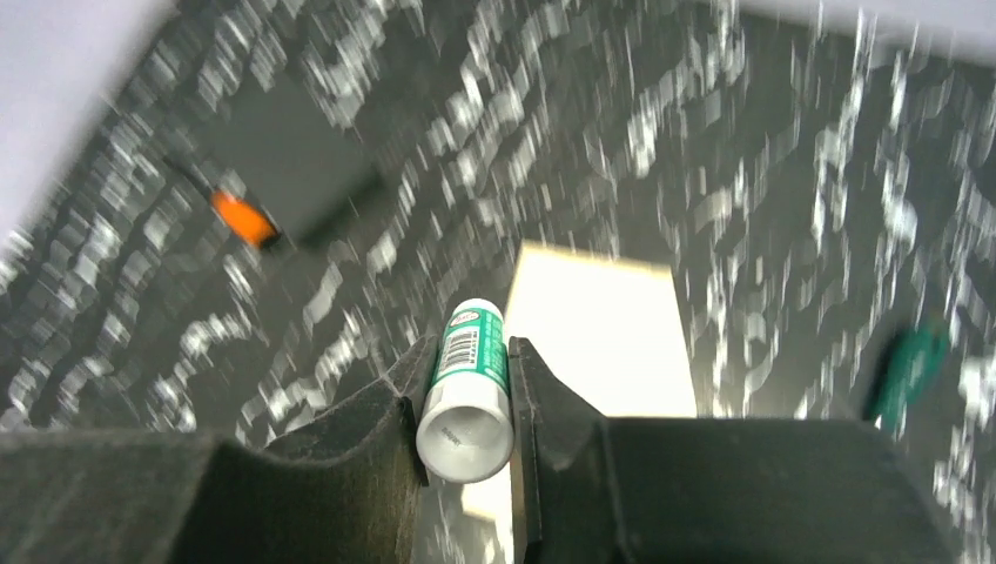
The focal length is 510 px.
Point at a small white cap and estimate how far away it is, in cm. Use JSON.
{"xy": [465, 437], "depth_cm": 11.1}
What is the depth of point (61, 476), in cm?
3.1
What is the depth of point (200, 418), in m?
0.455
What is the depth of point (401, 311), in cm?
45.5
